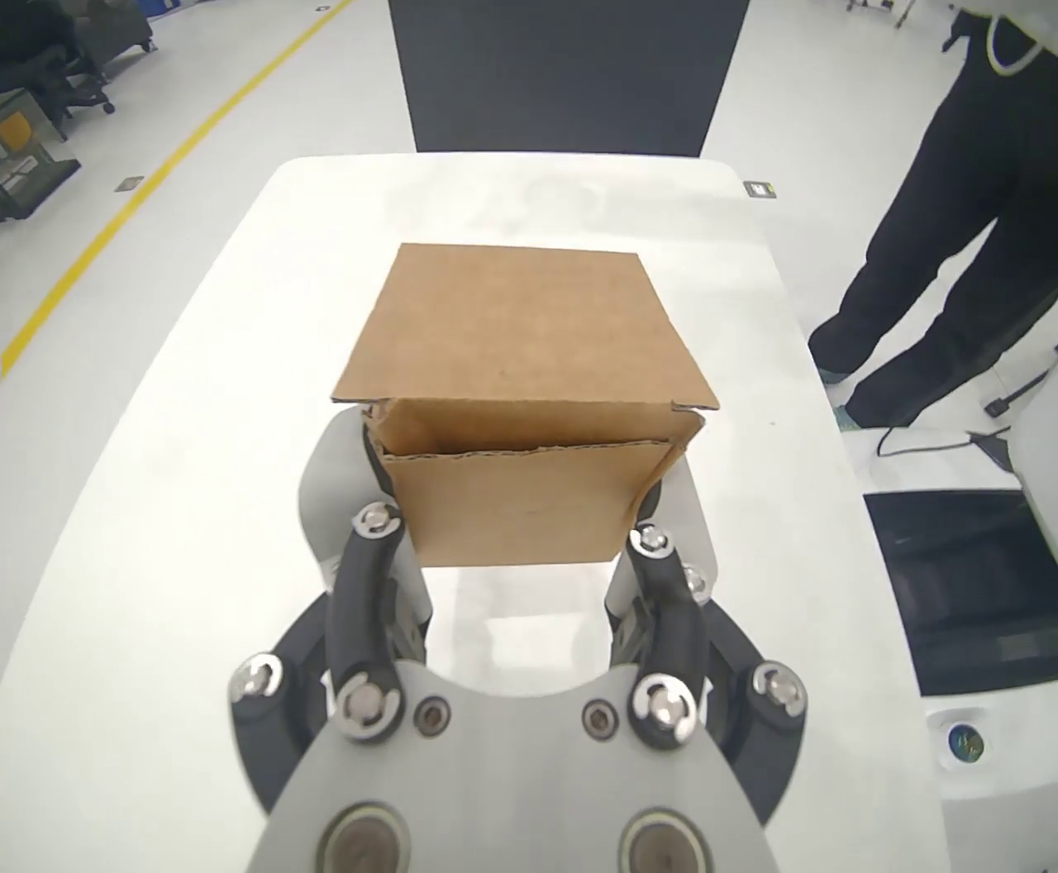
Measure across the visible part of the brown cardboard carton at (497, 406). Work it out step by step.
True span ≈ 8.1 cm
Endpoints: (369, 403), (696, 413)
Apparent span = sqrt((696 - 369)^2 + (413 - 403)^2) = 327 px
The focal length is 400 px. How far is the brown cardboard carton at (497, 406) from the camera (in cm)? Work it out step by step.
Depth = focal length * true span / apparent span = 400 * 8.1 / 327 = 9.9 cm
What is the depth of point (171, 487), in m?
0.29
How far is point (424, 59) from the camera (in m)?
0.84
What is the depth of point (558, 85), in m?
0.86
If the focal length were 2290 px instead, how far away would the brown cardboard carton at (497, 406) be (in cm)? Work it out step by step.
Depth = focal length * true span / apparent span = 2290 * 8.1 / 327 = 56.7 cm
